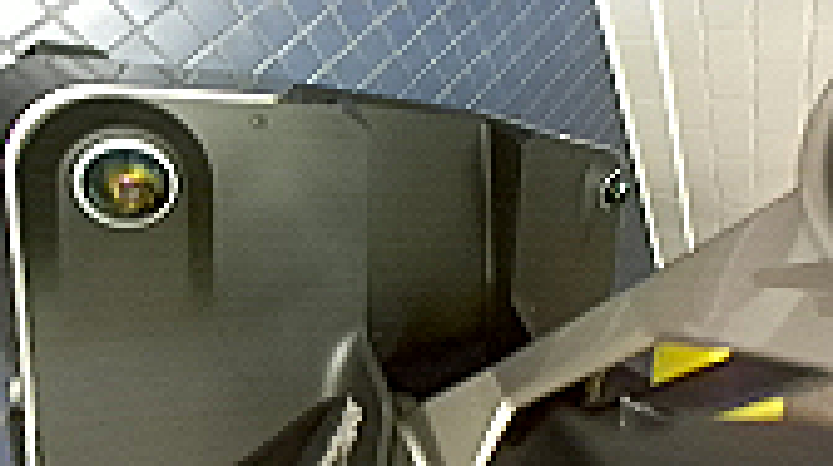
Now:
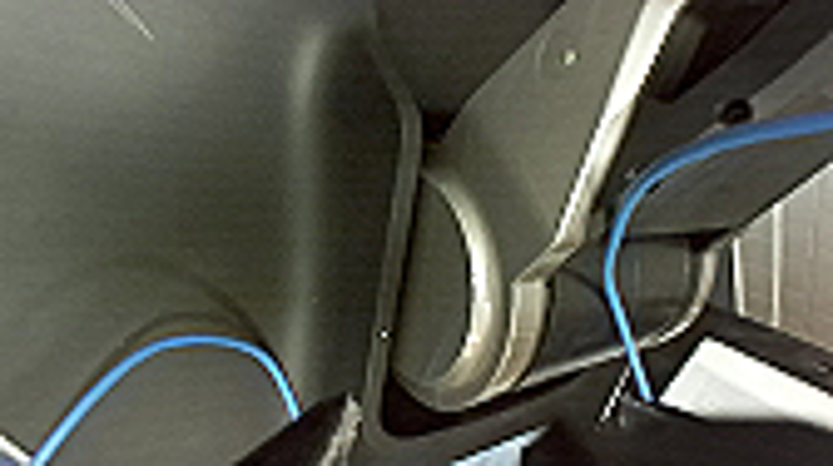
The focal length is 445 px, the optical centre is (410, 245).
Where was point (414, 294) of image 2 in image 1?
out of view
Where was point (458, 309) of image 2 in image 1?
out of view
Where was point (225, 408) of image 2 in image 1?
out of view
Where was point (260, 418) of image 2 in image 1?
out of view
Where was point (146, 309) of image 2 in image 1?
out of view
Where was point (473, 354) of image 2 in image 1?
out of view
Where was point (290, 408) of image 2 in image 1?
out of view
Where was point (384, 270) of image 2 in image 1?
out of view
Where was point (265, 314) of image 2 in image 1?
out of view
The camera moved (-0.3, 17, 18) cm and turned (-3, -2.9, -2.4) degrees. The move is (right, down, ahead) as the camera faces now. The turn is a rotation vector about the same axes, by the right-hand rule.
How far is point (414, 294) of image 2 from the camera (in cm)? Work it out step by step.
Same point in image 1: out of view, so can't triangulate
Depth ≈ 20.4 cm
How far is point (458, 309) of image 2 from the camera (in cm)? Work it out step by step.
Same point in image 1: out of view, so can't triangulate
Depth ≈ 18.1 cm
